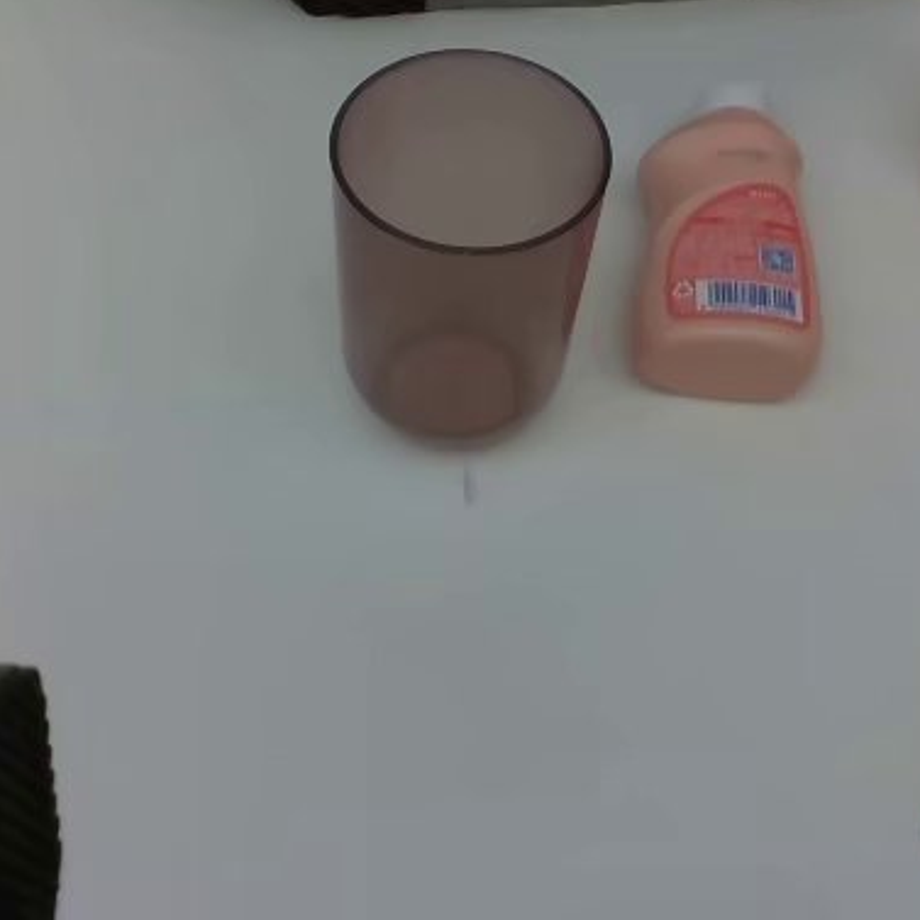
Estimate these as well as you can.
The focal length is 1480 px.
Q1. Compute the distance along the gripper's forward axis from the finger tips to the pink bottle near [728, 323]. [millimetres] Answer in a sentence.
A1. Along where the gripper points, the separation between its tips and the pink bottle near [728, 323] is 282 millimetres.

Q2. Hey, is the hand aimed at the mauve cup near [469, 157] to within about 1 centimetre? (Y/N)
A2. N.

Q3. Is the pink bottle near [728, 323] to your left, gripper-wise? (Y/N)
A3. N.

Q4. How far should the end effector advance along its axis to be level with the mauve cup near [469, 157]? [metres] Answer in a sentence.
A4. The along-axis distance from the fingertips to the mauve cup near [469, 157] works out to 0.262 metres.

